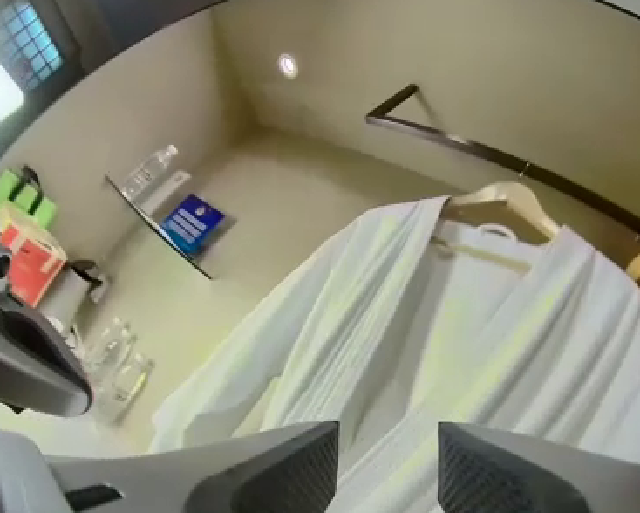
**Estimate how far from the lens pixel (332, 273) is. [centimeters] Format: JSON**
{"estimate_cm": 40.3}

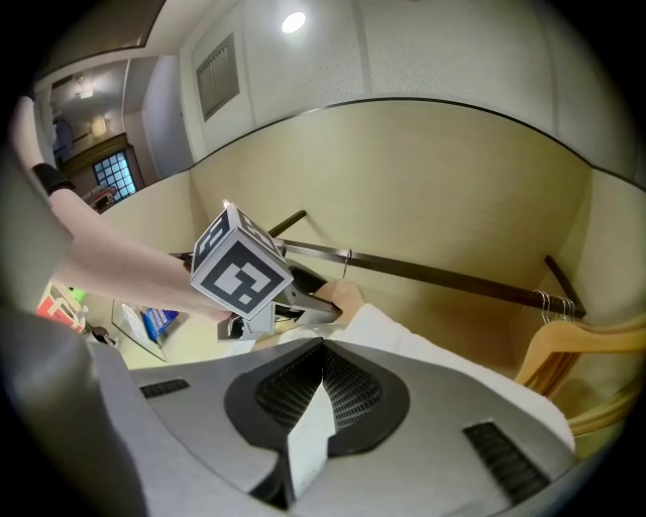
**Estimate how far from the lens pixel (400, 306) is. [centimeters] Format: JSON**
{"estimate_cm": 47.7}

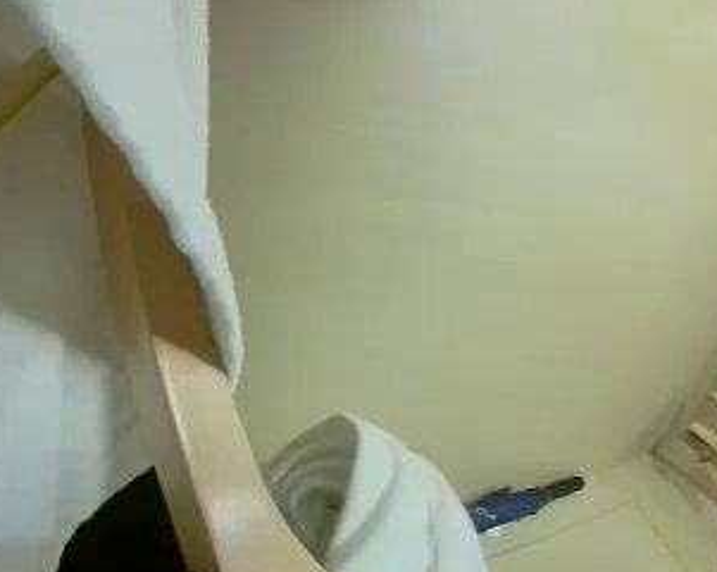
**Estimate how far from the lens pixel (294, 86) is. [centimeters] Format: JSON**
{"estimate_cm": 26.7}

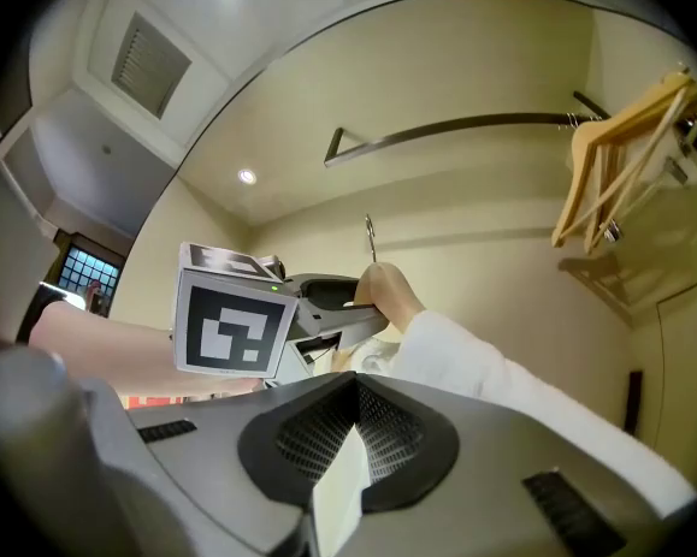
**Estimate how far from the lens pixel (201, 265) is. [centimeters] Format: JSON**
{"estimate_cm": 8.7}

